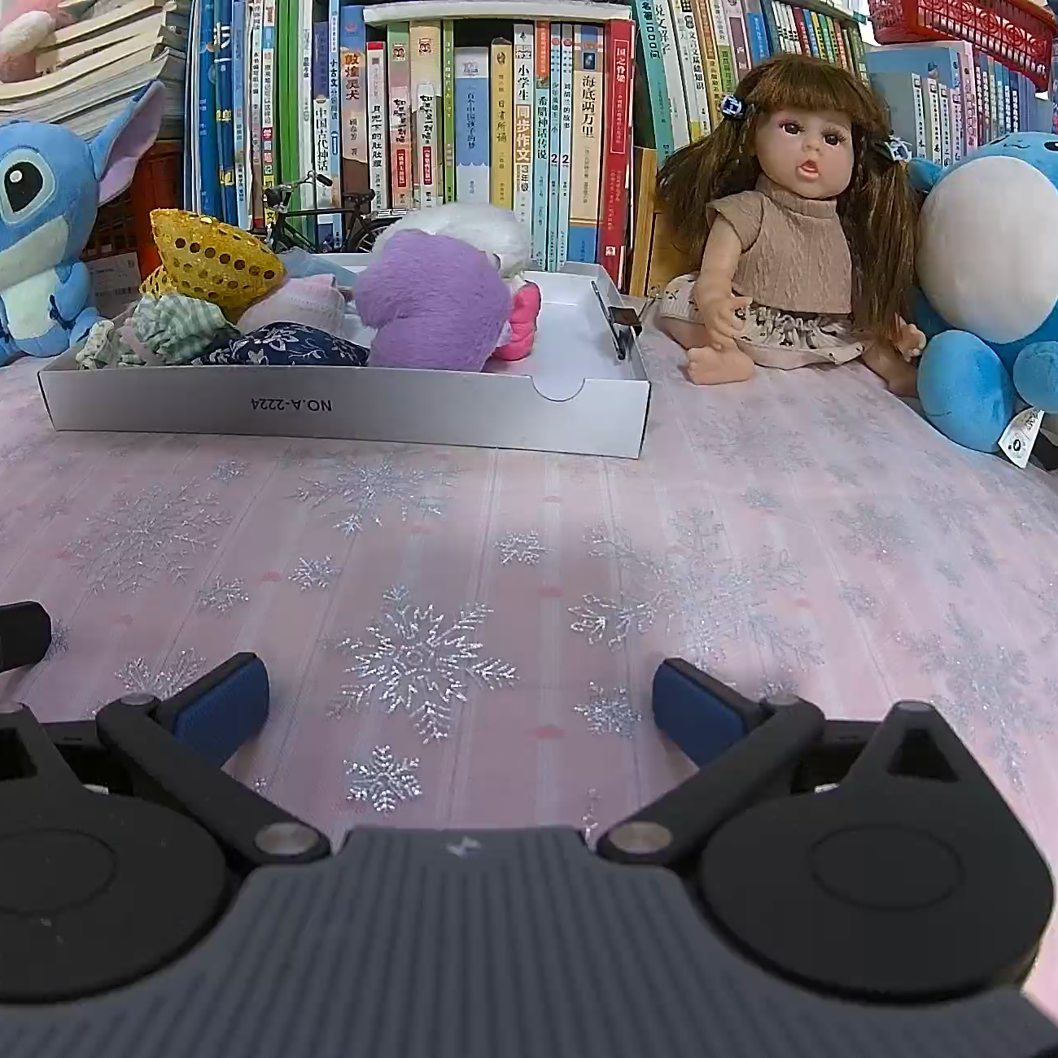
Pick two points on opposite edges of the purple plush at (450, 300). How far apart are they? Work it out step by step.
Physical span ≈ 7.1 cm
Endpoints: (354, 296), (511, 304)
Apparent span = √((511 - 354)² + (304 - 296)²) = 157 px
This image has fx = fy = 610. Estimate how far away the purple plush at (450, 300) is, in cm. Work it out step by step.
Depth = focal length · physical span / apparent span = 610 · 7.1 / 157 = 27.6 cm
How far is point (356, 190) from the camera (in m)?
0.435
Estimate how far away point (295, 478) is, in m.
0.229
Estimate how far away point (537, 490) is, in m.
0.225
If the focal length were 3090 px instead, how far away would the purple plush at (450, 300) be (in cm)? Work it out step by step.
Depth = focal length · physical span / apparent span = 3090 · 7.1 / 157 = 139.7 cm
